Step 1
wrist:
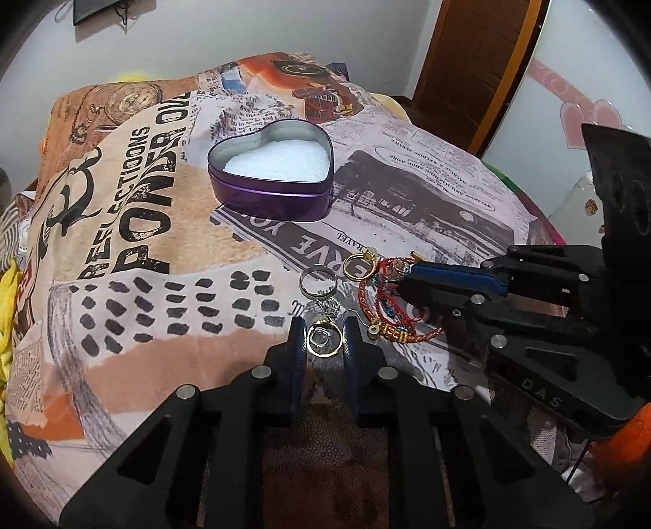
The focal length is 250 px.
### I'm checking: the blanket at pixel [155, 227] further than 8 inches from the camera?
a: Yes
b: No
b: No

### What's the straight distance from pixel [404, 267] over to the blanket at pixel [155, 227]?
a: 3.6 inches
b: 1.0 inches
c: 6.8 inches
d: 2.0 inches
c: 6.8 inches

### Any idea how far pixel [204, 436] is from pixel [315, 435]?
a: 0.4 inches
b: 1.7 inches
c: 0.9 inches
b: 1.7 inches

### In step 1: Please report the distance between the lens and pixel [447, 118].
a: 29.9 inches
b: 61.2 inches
b: 61.2 inches

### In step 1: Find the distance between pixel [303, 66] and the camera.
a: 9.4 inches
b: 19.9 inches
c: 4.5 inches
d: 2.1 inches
b: 19.9 inches

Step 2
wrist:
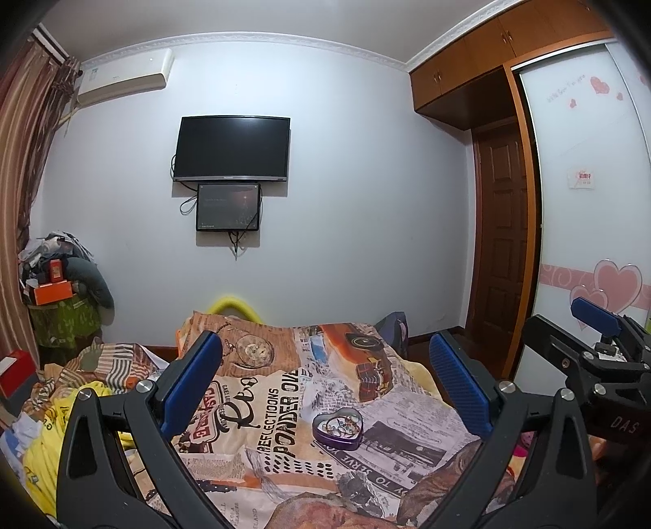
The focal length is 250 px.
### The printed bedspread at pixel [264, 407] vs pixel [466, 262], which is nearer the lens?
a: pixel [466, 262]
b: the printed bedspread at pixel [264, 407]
b: the printed bedspread at pixel [264, 407]

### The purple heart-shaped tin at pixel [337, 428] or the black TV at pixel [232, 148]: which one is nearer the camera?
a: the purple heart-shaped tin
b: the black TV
a: the purple heart-shaped tin

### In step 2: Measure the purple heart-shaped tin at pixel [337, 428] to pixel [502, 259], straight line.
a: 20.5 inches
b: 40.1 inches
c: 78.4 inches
c: 78.4 inches

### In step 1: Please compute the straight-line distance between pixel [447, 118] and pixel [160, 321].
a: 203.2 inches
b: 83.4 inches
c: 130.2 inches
b: 83.4 inches

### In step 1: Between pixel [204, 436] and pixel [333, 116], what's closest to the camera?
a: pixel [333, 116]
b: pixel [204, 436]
b: pixel [204, 436]

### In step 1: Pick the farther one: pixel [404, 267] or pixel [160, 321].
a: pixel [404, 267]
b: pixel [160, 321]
a: pixel [404, 267]

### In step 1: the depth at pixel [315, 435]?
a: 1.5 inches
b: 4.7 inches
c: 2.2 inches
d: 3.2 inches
d: 3.2 inches

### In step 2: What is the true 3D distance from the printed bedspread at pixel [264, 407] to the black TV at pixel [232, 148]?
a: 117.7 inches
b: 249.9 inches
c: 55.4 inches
c: 55.4 inches

